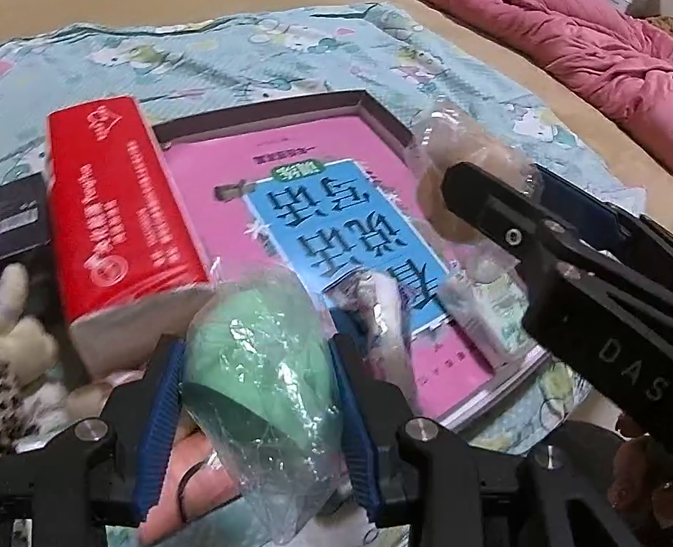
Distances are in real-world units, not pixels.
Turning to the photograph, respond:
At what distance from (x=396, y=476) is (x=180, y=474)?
16.9cm

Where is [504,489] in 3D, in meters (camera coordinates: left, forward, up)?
(-0.033, 0.073, -0.041)

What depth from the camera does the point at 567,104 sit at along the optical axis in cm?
61.4

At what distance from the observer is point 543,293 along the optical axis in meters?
0.099

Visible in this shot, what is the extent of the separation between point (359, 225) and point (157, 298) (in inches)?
7.72

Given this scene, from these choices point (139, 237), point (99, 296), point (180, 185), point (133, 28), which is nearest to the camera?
point (99, 296)

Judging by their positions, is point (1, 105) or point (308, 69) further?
point (308, 69)

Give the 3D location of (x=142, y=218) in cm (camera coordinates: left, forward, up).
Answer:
(9.6, 20.3, 2.7)

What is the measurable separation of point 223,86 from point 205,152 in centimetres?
13.5

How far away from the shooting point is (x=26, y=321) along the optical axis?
193 mm

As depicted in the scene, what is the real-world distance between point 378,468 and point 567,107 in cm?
71.6

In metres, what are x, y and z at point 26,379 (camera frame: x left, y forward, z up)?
(0.164, 0.190, -0.062)

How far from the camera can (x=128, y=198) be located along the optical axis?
0.209 meters

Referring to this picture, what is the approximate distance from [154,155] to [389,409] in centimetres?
21.2

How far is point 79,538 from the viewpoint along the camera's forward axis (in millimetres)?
49

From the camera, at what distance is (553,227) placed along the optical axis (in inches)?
4.61

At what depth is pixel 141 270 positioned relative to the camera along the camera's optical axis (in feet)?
0.608

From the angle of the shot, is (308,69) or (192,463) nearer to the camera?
(192,463)

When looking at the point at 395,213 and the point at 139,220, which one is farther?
the point at 395,213

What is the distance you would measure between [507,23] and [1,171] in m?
0.817

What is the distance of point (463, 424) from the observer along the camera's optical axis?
256 mm

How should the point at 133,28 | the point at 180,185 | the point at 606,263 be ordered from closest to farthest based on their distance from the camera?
the point at 606,263, the point at 180,185, the point at 133,28

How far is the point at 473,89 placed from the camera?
0.503 meters
